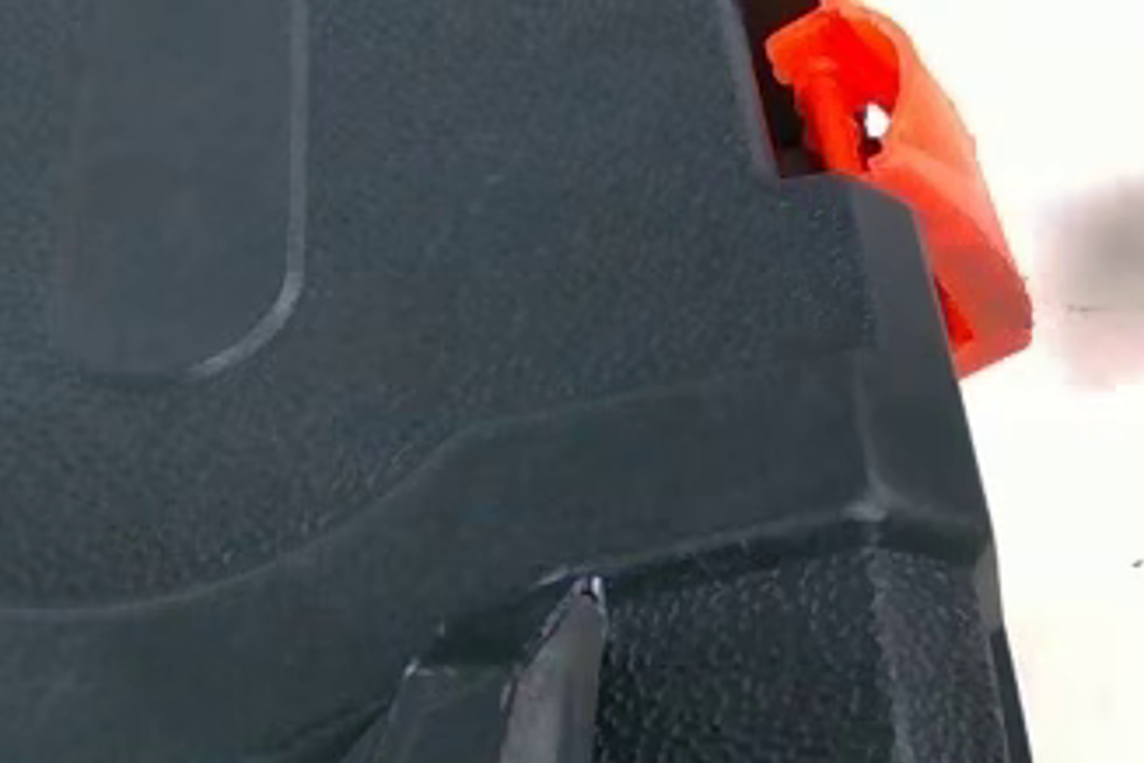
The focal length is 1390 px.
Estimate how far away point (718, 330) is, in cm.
11.9
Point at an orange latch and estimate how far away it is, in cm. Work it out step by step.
Position in the image: (844, 61)
Edge pixels: (810, 16), (1025, 344)
Apparent span = √((1025 − 810)² + (344 − 16)²) = 392 px
True span ≈ 4.1 cm
Depth = focal length × true span / apparent span = 1390 × 4.1 / 392 = 14.5 cm
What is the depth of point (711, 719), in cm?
10.1
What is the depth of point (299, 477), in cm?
11.5
